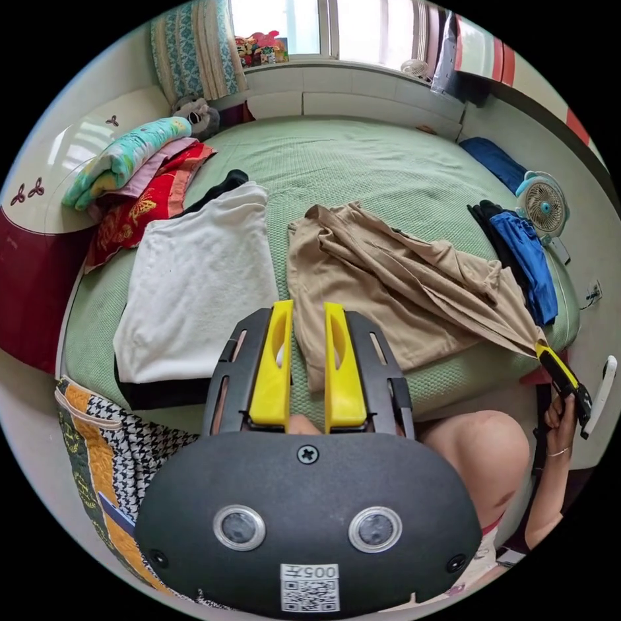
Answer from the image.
**Which is more close to camera, the point at (259, 155) or the point at (193, 356)?**
point at (193, 356)

**is the camera less than 100 centimeters away from the point at (414, 215)
Answer yes or no.**
Yes

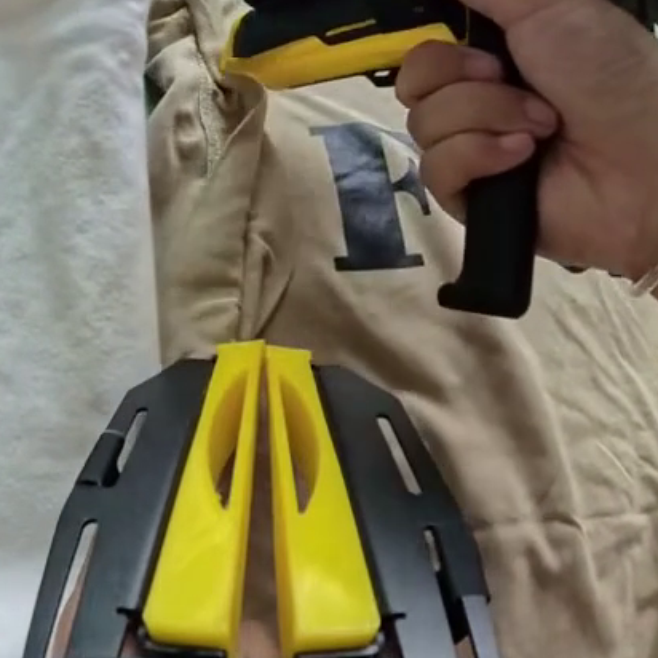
**Which is more close to camera, the point at (173, 570) or the point at (347, 147)?**
point at (173, 570)

**is the camera less than 40 centimeters away from the point at (515, 610)
Answer yes or no.**
Yes

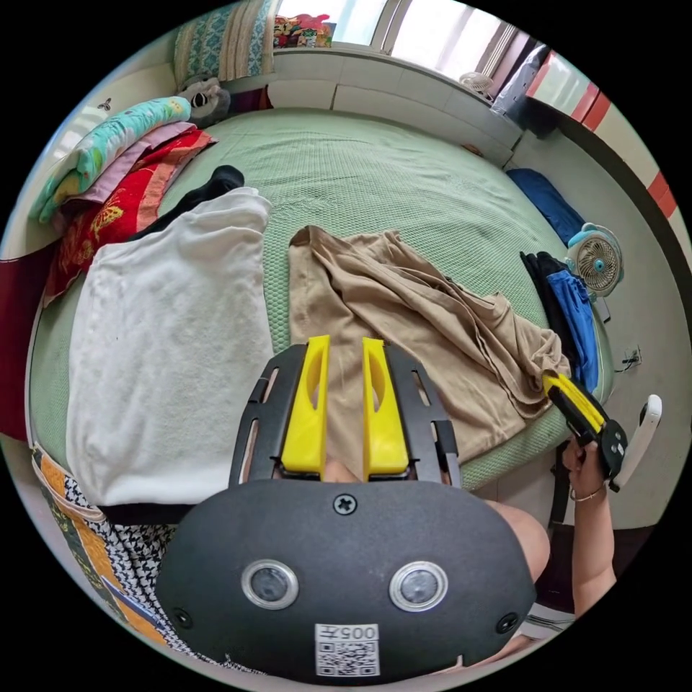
**Which is more close to camera, the point at (389, 415) or the point at (176, 265)?**
point at (389, 415)

**is the camera less than 10 centimeters away from the point at (409, 225)
Answer yes or no.**
No

